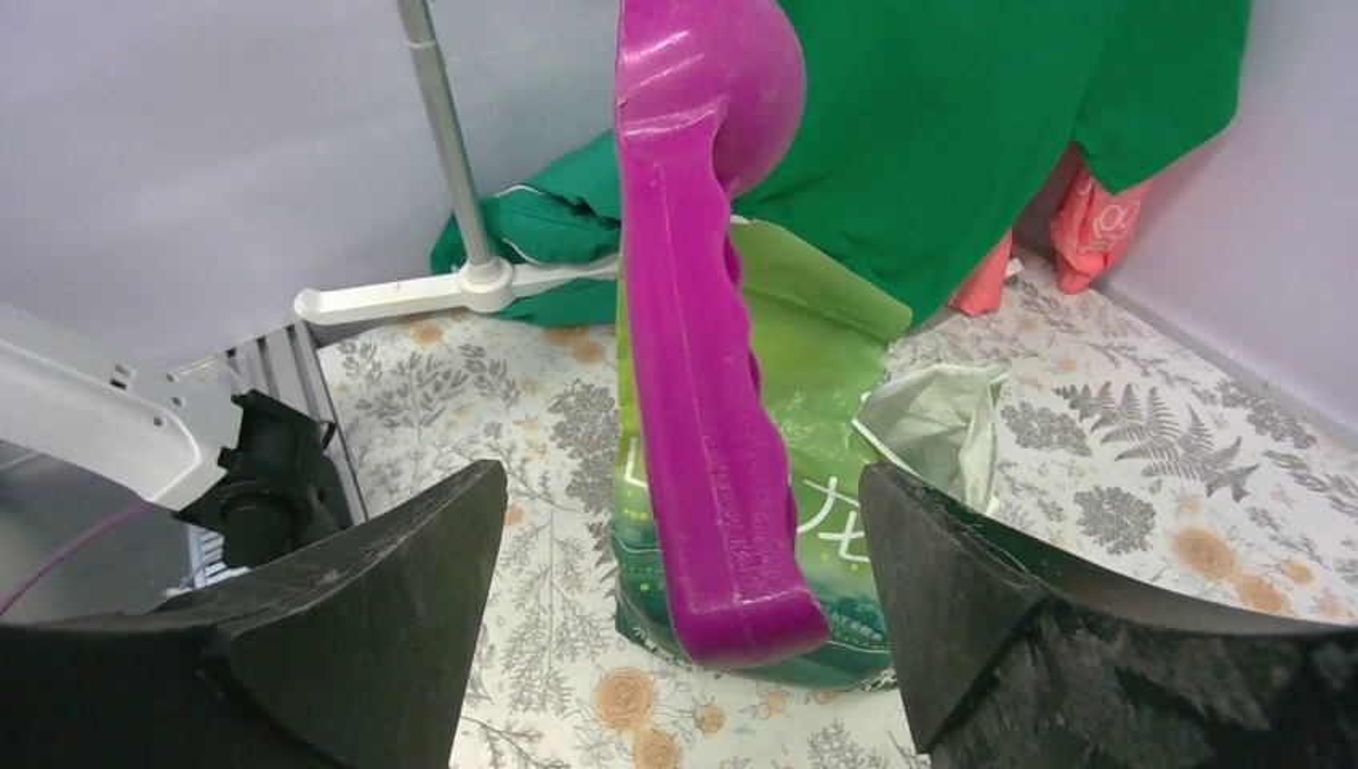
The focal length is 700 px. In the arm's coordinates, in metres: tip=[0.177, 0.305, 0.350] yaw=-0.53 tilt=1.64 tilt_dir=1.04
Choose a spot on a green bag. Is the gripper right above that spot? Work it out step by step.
Green bag: pixel (827, 321)
Going straight down, the gripper lands at: (681, 477)
Error right in the picture: about 0.058 m
Error up in the picture: about 0.139 m
Picture right, in the arm's axes = (cos(yaw), sin(yaw)) = (cos(-0.53), sin(-0.53)) = (0.863, -0.506)
Picture up, in the arm's axes = (-sin(yaw), cos(yaw)) = (0.506, 0.863)
Move = error right * picture right + error up * picture up = 0.058 * (0.863, -0.506) + 0.139 * (0.506, 0.863) = (0.120, 0.091) m
New position = tip + move = (0.177, 0.305) + (0.120, 0.091) = (0.297, 0.396) m
Length of the move = sqrt(0.120^2 + 0.091^2) = 0.151 m
Lined up (within 0.02 m)? 0.151 >= 0.02, so no
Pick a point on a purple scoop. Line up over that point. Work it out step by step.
Purple scoop: pixel (710, 87)
Going straight down, the gripper lands at: (681, 477)
Error right in the picture: about 0.010 m
Error up in the picture: about 0.067 m
Picture right, in the arm's axes = (cos(yaw), sin(yaw)) = (cos(-0.53), sin(-0.53)) = (0.863, -0.506)
Picture up, in the arm's axes = (-sin(yaw), cos(yaw)) = (0.506, 0.863)
Move = error right * picture right + error up * picture up = 0.010 * (0.863, -0.506) + 0.067 * (0.506, 0.863) = (0.043, 0.053) m
New position = tip + move = (0.177, 0.305) + (0.043, 0.053) = (0.220, 0.358) m
Length of the move = sqrt(0.043^2 + 0.053^2) = 0.068 m
Lined up already (within 0.02 m)? 0.068 >= 0.02, so no
